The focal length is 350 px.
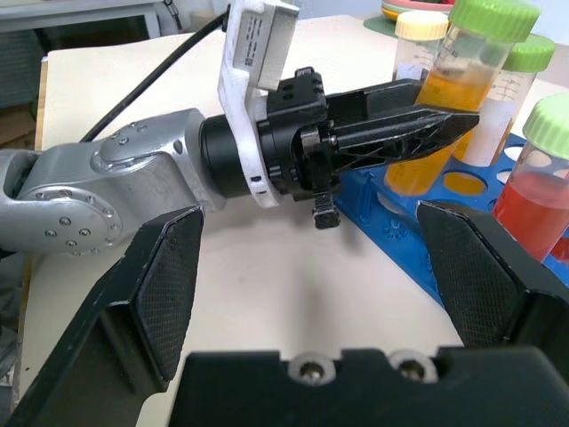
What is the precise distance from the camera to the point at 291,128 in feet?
0.53

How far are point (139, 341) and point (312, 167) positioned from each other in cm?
11.7

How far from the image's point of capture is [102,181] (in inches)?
6.51

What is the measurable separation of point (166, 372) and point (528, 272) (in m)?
0.07

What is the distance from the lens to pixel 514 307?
0.207 feet

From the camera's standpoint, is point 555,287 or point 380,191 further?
point 380,191

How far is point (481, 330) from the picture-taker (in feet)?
0.24

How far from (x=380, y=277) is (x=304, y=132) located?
10.4cm

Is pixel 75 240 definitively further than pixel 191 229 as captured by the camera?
Yes

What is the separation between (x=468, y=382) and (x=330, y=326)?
145mm

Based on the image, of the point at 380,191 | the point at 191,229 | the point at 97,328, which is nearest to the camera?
the point at 97,328

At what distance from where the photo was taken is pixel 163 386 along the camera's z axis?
0.07 meters

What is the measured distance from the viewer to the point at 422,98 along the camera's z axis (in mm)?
180

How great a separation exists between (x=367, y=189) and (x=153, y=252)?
17.0 centimetres

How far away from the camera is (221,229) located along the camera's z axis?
0.797 feet

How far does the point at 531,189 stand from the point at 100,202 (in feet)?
0.62

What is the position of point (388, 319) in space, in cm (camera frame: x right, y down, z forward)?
(5.8, 5.8, 18.9)

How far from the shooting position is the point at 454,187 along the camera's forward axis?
0.704ft

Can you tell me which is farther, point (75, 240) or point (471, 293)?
point (75, 240)

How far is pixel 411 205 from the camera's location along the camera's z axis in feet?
0.64

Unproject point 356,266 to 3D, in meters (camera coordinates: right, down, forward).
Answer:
(0.047, 0.034, 0.218)

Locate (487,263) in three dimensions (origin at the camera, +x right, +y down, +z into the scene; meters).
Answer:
(0.042, 0.010, 0.070)

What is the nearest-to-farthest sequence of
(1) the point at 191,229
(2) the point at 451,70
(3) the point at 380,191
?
(1) the point at 191,229 → (2) the point at 451,70 → (3) the point at 380,191
